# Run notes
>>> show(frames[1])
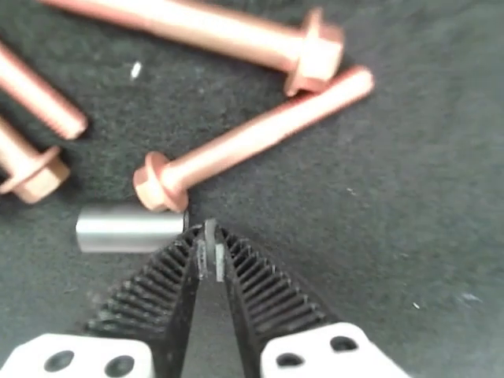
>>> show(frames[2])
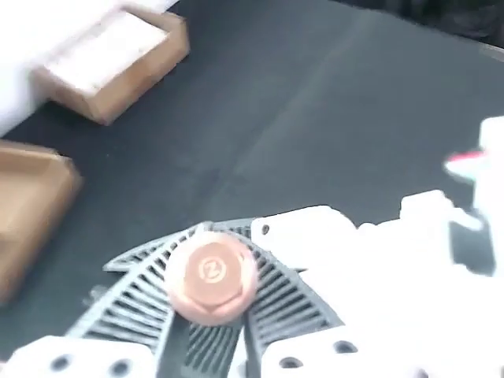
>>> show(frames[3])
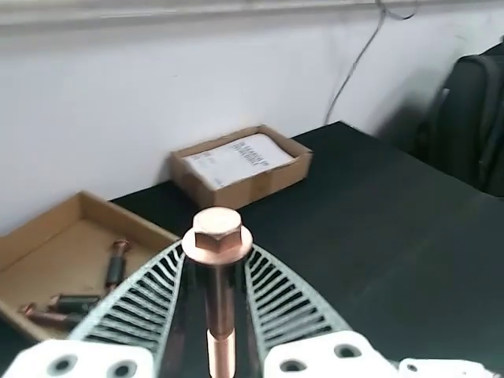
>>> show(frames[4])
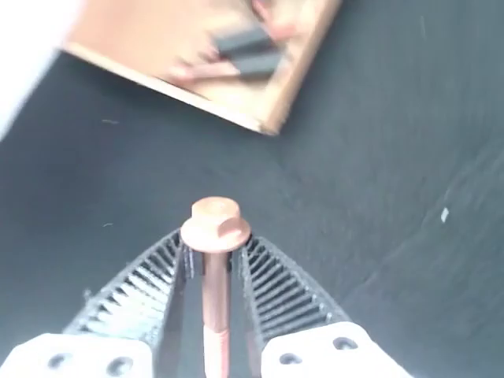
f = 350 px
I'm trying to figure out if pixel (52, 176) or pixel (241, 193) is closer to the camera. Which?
Pixel (241, 193).
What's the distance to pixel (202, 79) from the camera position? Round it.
0.24 meters.
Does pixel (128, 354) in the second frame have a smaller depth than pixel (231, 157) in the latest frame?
Yes.
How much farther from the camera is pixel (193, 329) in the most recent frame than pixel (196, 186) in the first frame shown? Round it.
0.14 meters.
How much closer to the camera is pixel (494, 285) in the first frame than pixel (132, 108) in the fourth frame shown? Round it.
0.11 meters.
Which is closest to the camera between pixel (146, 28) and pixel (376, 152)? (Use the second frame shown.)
Pixel (376, 152).
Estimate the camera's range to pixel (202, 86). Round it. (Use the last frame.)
0.24 meters.
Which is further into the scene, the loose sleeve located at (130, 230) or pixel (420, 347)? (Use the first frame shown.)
Pixel (420, 347).
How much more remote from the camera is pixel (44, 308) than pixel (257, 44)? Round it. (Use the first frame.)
0.06 meters.
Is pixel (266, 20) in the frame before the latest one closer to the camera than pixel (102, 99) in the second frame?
No.
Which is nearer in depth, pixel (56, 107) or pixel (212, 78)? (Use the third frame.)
Pixel (56, 107).
